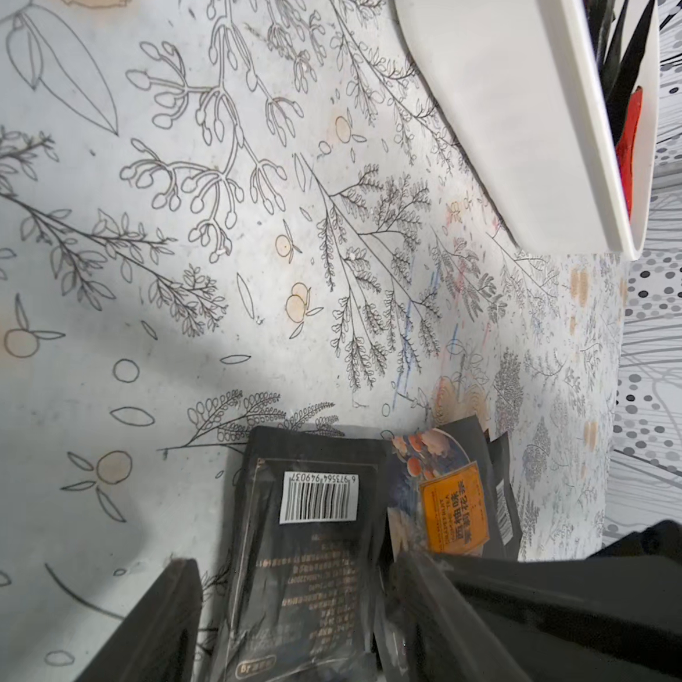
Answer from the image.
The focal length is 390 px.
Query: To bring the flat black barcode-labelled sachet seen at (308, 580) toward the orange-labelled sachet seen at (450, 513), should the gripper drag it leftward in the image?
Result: No
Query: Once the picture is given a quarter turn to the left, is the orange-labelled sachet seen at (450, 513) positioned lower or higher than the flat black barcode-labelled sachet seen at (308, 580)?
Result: Higher
